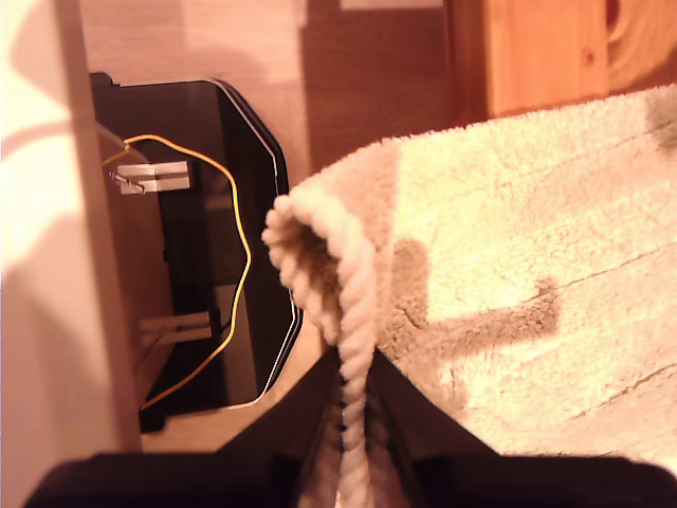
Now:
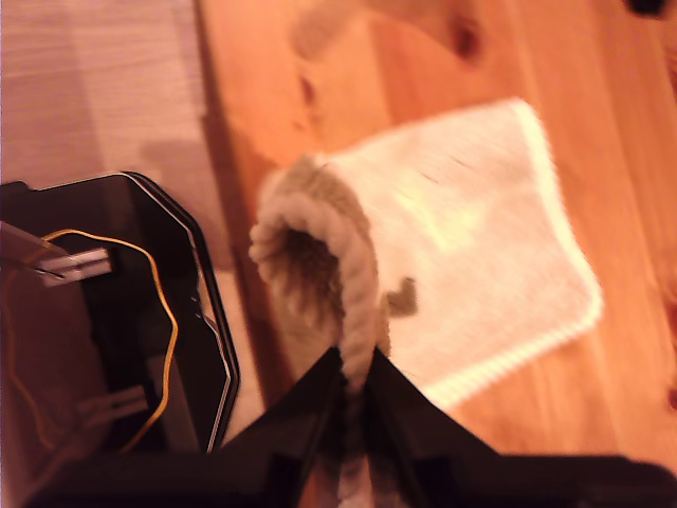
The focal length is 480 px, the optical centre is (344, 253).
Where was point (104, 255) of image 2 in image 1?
[184, 169]
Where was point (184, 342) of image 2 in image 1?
[255, 275]
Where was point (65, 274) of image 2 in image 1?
[142, 184]
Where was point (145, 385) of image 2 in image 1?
[211, 313]
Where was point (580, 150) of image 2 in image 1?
out of view
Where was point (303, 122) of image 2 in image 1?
[596, 49]
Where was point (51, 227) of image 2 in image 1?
[133, 129]
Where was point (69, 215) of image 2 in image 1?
[152, 118]
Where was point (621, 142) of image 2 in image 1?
out of view
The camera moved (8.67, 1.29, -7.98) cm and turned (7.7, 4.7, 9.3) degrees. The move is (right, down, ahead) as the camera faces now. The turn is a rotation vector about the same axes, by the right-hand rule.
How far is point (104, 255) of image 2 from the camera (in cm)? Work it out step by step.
Same point in image 1: (184, 169)
Lens distortion: small
Corrected for the turn = (184, 169) rotated by (-7.7, -4.7, -9.3) degrees = (134, 263)
Shift in x = 134 - 104 = 30 px
Pixels from centre = 134 - 344 = -210 px
Depth = (focal length * move right - pixels from centre * move ahead) / shift = (480 * 8.67 - (-210) * (-7.98)) / 30 = (4161.6 - 1675.8) / 30 = 2485.8 / 30 = 82.9 cm
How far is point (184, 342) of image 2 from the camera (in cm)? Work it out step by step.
Same point in image 1: (255, 275)
Lens distortion: small
Corrected for the turn = (255, 275) rotated by (-7.7, -4.7, -9.3) degrees = (222, 359)
Shift in x = 222 - 184 = 38 px
Pixels from centre = 222 - 344 = -122 px
Depth = (focal length * move right - pixels from centre * move ahead) / shift = (480 * 8.67 - (-122) * (-7.98)) / 38 = (4161.6 - 973.56) / 38 = 3188.04 / 38 = 83.9 cm
